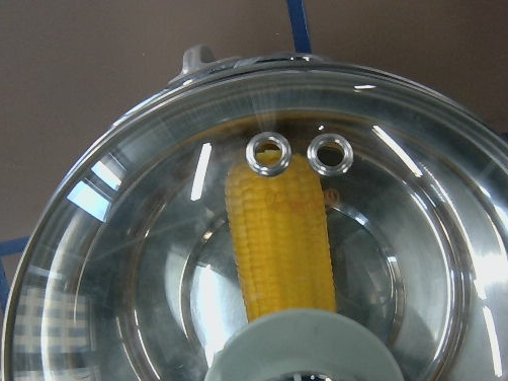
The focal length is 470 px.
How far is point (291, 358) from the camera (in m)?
0.152
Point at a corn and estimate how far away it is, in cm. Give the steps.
Position in the image: (276, 213)
Edge pixels: (232, 243), (326, 231)
Span in the image = sqrt((326 - 232)^2 + (243 - 231)^2) = 95 px
Physical span ≈ 4.7 cm
Depth = focal length * physical span / span in the image = 470 * 4.7 / 95 = 23.3 cm
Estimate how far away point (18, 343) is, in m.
0.198
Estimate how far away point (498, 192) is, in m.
0.193
